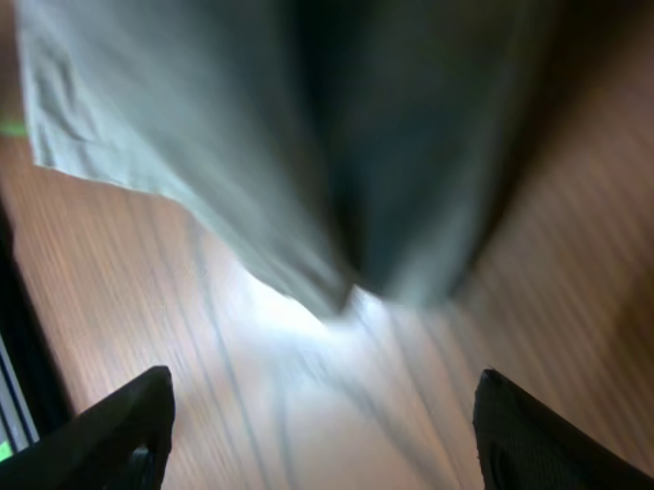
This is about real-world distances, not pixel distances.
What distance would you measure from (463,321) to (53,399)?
24.8 cm

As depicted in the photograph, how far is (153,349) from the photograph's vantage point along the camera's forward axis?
0.221m

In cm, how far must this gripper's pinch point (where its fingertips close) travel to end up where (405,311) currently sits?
7.0

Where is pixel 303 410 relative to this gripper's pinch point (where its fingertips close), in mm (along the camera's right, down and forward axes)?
(-9, 34, 87)

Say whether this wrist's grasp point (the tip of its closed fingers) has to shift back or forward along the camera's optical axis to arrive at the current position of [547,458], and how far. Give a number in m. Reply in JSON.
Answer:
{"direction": "back", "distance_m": 0.028}

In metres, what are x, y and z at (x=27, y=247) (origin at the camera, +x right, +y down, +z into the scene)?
(-0.181, 0.001, 0.265)

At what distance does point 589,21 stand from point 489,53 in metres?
0.027

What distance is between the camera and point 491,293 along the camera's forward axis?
14.3 centimetres

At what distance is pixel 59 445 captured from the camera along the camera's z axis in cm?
6.2

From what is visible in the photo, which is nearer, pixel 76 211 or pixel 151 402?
pixel 151 402

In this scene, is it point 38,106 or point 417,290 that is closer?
point 417,290

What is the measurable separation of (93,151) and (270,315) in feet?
0.421

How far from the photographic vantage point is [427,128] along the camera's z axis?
0.146 meters

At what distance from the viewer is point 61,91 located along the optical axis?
22.6 centimetres

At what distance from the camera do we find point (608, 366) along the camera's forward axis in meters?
0.130

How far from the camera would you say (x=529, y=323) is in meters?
0.138

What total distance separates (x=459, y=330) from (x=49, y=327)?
0.786ft

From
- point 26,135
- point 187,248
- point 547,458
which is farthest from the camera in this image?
point 26,135

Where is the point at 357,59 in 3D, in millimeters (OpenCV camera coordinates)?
(11, -66, 155)

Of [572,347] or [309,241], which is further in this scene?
[309,241]

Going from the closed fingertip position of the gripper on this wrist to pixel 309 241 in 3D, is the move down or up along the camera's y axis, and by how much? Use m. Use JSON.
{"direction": "up", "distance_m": 0.036}

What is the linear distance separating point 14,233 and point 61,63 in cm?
11.4

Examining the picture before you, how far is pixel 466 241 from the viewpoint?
14.5 centimetres

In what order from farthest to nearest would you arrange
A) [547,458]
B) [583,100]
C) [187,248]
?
1. [187,248]
2. [583,100]
3. [547,458]

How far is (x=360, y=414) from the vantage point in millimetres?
170

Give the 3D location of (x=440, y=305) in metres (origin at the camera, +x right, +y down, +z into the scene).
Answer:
(0.039, 0.021, 0.151)

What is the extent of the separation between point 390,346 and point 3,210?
0.260m
